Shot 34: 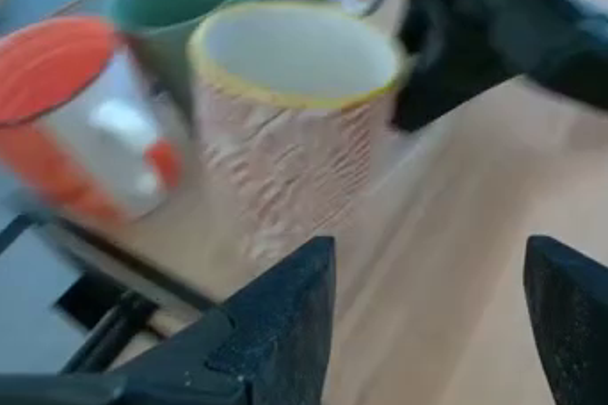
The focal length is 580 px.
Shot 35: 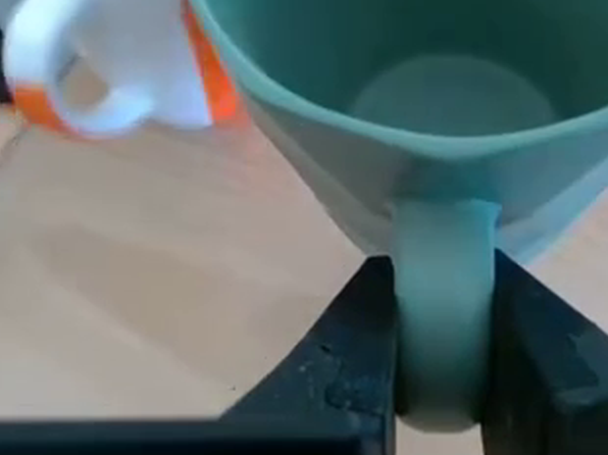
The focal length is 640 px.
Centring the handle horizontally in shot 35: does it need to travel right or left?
Left
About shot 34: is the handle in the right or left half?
Left
